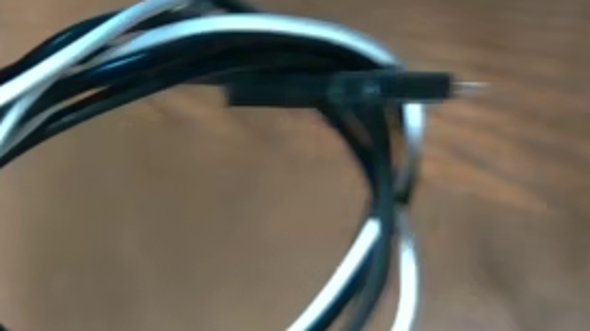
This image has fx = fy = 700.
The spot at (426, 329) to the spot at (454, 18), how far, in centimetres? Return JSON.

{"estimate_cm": 15.8}

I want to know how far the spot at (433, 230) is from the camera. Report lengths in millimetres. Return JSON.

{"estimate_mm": 339}

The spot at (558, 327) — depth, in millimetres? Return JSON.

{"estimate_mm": 294}

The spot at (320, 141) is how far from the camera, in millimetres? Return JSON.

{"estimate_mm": 394}

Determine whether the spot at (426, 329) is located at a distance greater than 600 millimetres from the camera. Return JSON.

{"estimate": false}

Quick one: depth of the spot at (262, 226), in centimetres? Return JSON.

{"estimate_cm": 40.1}

